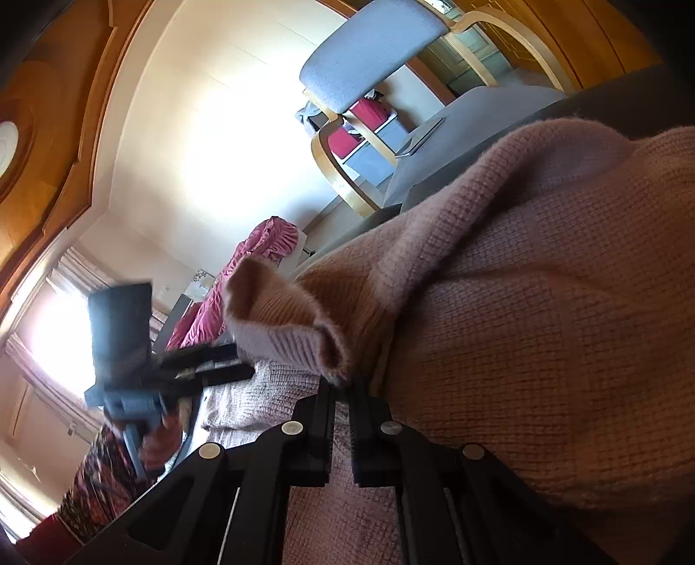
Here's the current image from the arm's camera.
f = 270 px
how far between the sweater @ (x=543, y=326) and point (x=184, y=182)
(Unit: cm) Number only.
332.9
Figure out whether the sweater @ (x=543, y=326) or point (x=205, y=130) is nearer the camera.
sweater @ (x=543, y=326)
Checking: how far is point (x=265, y=215) from my camera right now, in cm? Number only.
274.1
